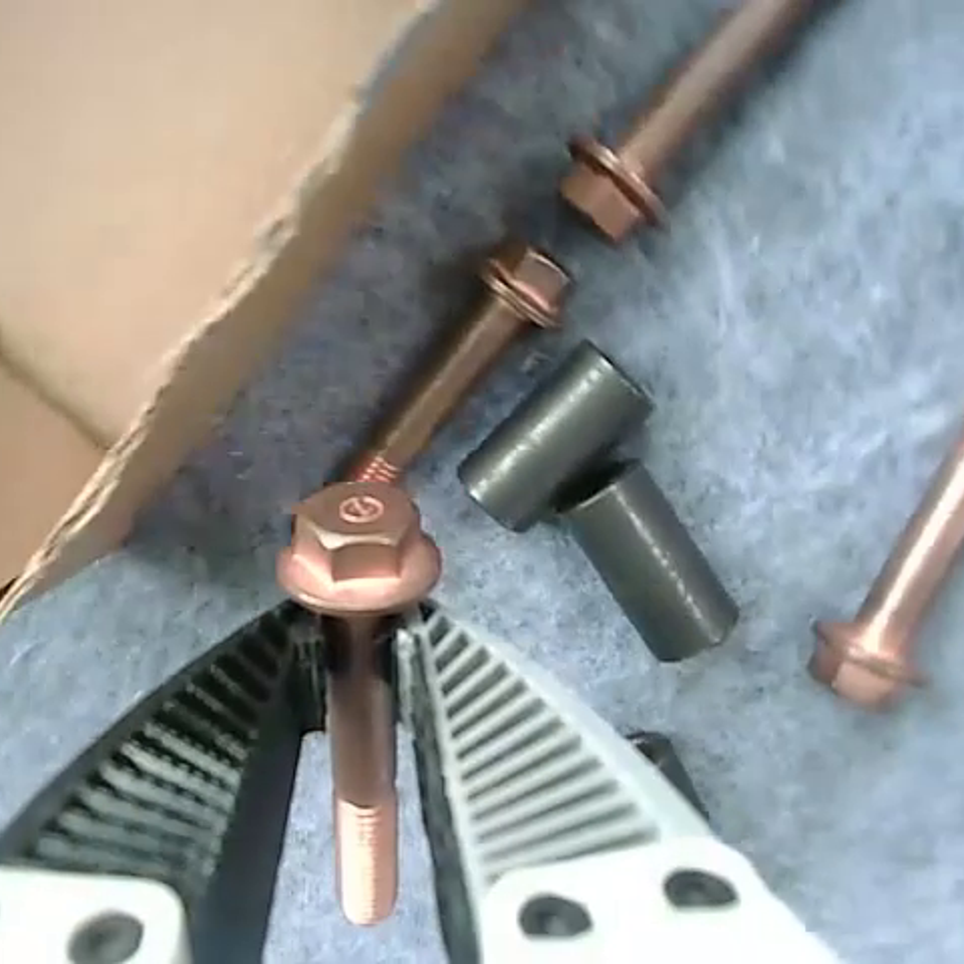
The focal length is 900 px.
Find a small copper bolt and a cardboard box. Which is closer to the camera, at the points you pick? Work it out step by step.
Small copper bolt: at (529, 282), depth ≈ 15.5 cm
Cardboard box: at (41, 221), depth ≈ 18.6 cm
Depths: 15.5 < 18.6
Closer to the camera: small copper bolt
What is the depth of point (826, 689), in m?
0.173
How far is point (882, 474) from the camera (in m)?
0.163
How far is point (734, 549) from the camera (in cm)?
17.1
